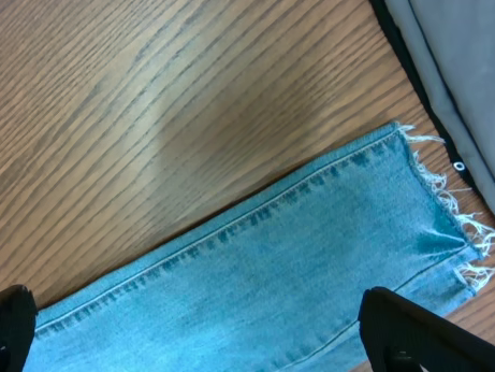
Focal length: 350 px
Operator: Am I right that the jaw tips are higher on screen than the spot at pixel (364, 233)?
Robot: no
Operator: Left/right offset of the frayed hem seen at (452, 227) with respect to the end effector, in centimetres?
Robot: right: 20.2
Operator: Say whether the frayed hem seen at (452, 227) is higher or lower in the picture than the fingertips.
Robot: higher
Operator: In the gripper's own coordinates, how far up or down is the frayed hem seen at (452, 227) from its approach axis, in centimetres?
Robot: down: 7.9
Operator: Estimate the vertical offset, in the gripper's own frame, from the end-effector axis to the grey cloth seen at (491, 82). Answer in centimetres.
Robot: up: 3.2
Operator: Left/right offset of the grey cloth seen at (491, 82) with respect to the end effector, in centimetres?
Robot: right: 20.1
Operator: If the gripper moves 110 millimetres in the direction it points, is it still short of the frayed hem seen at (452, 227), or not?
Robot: yes
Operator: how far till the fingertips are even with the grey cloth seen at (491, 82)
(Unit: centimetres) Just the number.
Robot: 17.2
